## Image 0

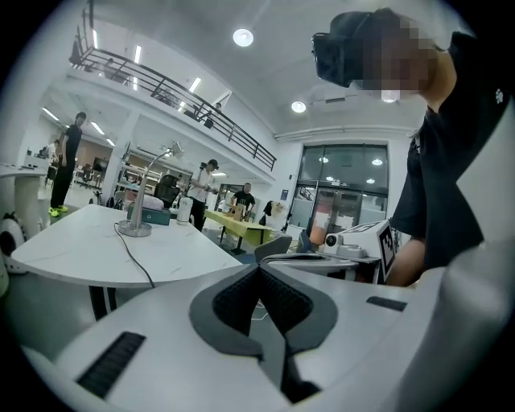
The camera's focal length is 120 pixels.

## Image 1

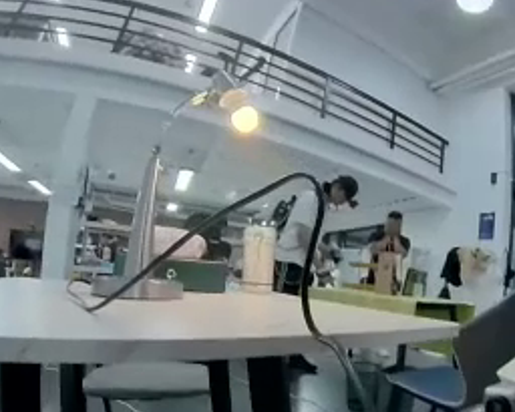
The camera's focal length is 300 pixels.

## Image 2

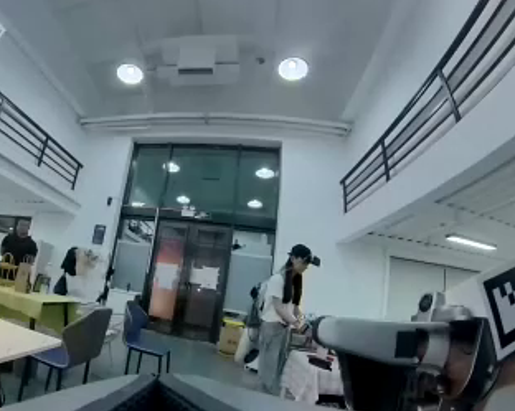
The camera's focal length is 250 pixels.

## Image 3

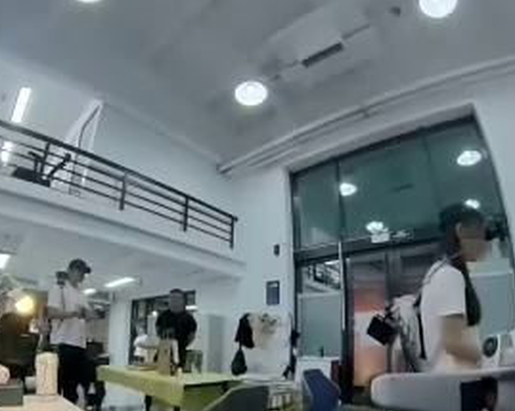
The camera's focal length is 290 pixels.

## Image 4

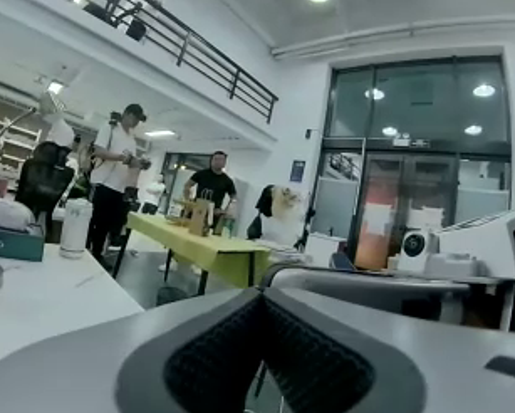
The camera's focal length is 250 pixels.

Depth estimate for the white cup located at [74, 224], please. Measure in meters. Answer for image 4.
0.69
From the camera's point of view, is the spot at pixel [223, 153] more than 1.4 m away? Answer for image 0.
Yes.
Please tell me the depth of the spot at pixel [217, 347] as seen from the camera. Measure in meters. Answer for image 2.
4.41
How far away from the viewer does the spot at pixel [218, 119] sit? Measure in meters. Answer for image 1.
3.49
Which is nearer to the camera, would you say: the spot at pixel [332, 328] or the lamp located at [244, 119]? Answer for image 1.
spot at pixel [332, 328]
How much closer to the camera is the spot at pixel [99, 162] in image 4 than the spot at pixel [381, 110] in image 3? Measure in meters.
2.95
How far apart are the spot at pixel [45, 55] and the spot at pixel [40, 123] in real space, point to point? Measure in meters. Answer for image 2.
1.38
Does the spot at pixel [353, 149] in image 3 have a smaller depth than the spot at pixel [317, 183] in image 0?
No.
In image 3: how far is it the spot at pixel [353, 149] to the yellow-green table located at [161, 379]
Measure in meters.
5.25
